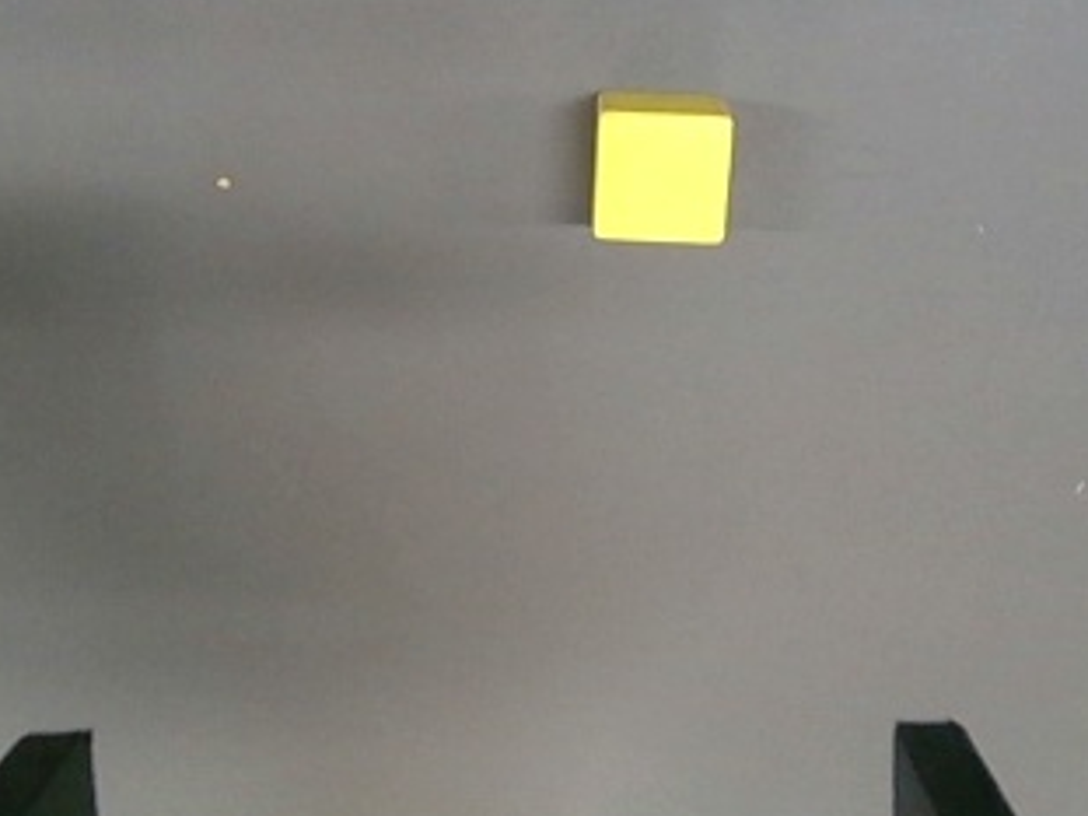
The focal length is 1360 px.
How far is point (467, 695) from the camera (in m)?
0.625
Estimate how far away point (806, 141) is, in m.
0.548
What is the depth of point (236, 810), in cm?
64.6
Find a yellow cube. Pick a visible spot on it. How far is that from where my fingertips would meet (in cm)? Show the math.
Where the fingertips would meet: pixel (496, 751), depth ≈ 16.4 cm
Yellow cube: pixel (659, 145), depth ≈ 50.1 cm
Ahead = object depth − fingertip depth = 50.1 − 16.4 = 33.7 cm
Right of the fingertips ≈ 3.8 cm
Down from the fingertips ≈ -10.1 cm
Straight-line distance = √(ahead² + right² + down²) = √(33.7² + 3.8² + (-10.1)²) = 35.4 cm
